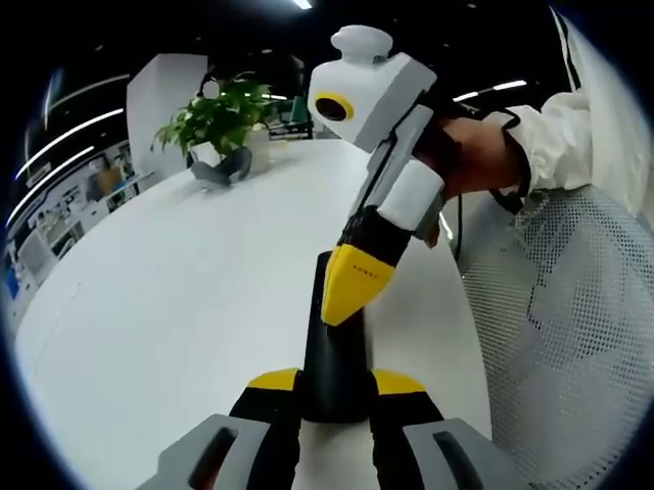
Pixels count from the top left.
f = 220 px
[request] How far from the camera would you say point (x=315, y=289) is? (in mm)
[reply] 162 mm
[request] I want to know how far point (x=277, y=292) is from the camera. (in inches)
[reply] 7.2 in
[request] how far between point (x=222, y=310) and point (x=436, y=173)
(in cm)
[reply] 18.6 cm
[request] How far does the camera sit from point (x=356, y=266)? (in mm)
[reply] 102 mm
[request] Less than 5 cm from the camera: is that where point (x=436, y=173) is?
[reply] no
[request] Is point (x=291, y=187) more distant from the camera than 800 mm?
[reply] no
